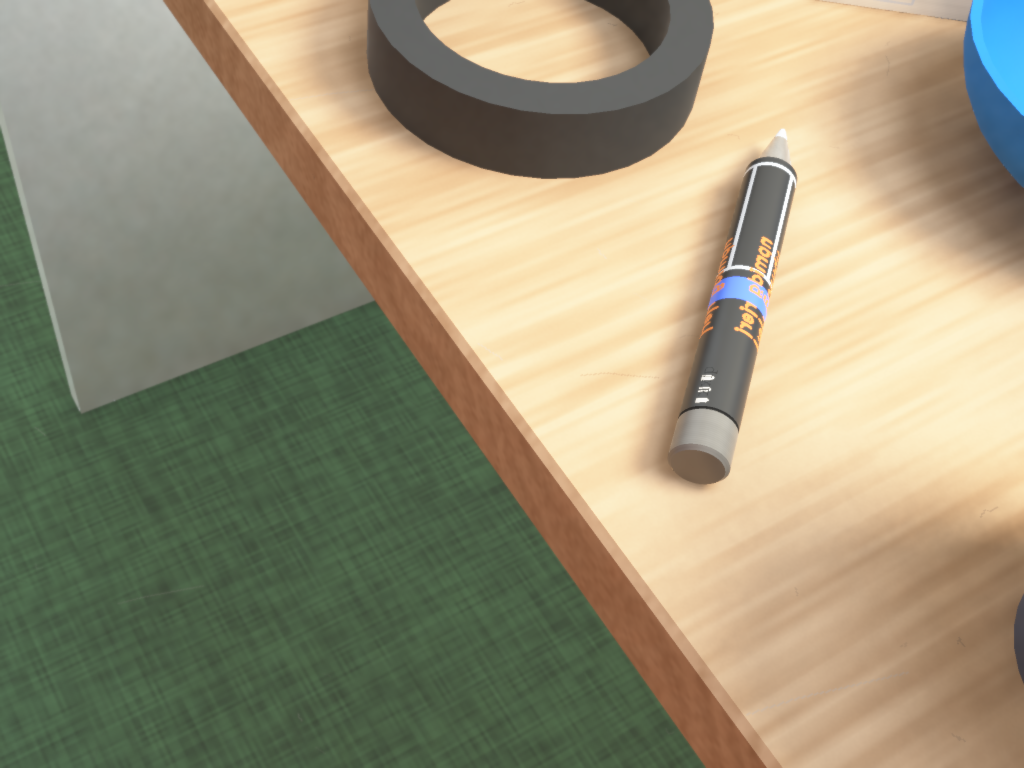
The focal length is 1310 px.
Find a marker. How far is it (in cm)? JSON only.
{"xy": [734, 320], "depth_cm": 32.7}
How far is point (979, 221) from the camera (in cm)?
38.1
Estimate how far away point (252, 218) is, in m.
0.978
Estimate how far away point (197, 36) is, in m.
0.426
